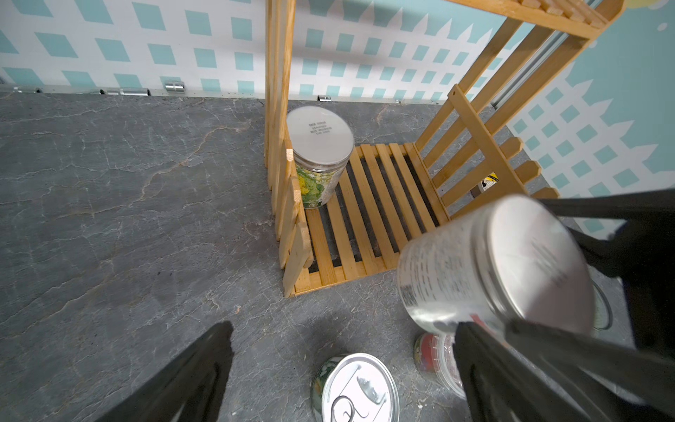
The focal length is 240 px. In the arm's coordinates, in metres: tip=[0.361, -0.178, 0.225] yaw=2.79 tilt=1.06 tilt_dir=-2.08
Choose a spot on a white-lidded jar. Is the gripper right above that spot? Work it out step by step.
White-lidded jar: pixel (321, 146)
Spot straight below the gripper: (291, 355)
Offset right in the image ≈ 0.002 m
Offset up in the image ≈ 0.186 m
Image right, in the arm's axes = (cos(yaw), sin(yaw)) = (cos(2.79), sin(2.79)) = (-0.939, 0.344)
Image up, in the arm's axes = (-sin(yaw), cos(yaw)) = (-0.344, -0.939)
Move = offset right × image right + offset up × image up = 0.002 × (-0.939, 0.344) + 0.186 × (-0.344, -0.939) = (-0.066, -0.174) m
Goal = tip + move = (0.361, -0.178) + (-0.066, -0.174) = (0.295, -0.352) m
Length of the move = √((-0.066)² + (-0.174)²) = 0.186 m
Lined up (within 0.02 m)? 0.186 ≥ 0.02, so no
